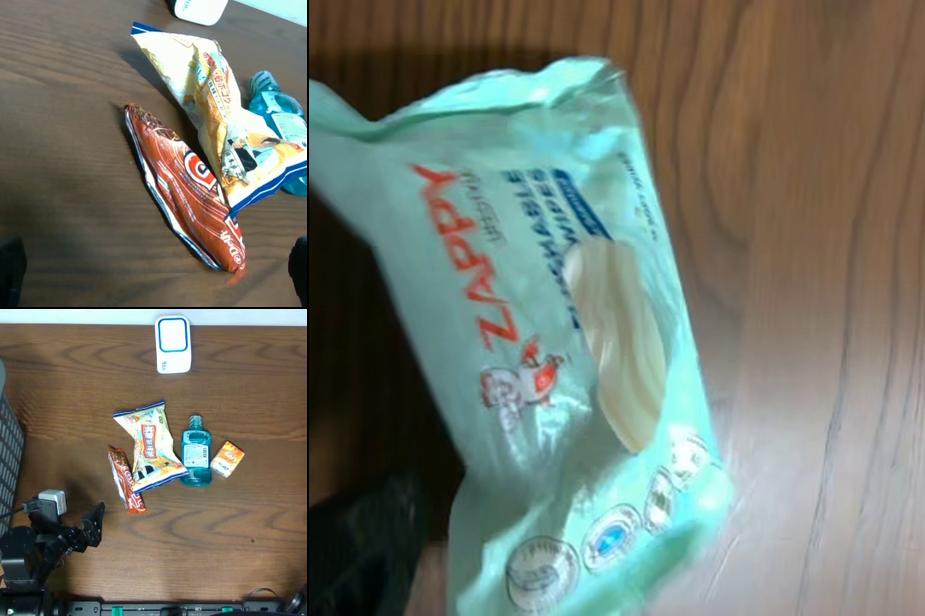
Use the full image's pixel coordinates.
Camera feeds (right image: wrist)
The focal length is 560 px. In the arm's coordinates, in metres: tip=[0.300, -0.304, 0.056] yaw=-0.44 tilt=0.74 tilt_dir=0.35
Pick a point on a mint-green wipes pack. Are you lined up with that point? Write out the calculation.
Mint-green wipes pack: at (554, 293)
Going straight down, the gripper lands at: (635, 481)
Gap right in the picture ≈ -0.019 m
Gap up in the picture ≈ 0.038 m
Picture right, in the arm's axes = (cos(yaw), sin(yaw)) = (cos(-0.44), sin(-0.44)) = (0.905, -0.426)
Picture up, in the arm's axes = (-sin(yaw), cos(yaw)) = (0.426, 0.905)
Move = gap right · picture right + gap up · picture up = -0.019 · (0.905, -0.426) + 0.038 · (0.426, 0.905) = (-0.001, 0.042) m
Goal = tip + move = (0.300, -0.304) + (-0.001, 0.042) = (0.299, -0.262) m
Distance to move = √((-0.001)² + 0.042²) = 0.042 m
Lined up (within 0.02 m)? 0.042 ≥ 0.02, so no
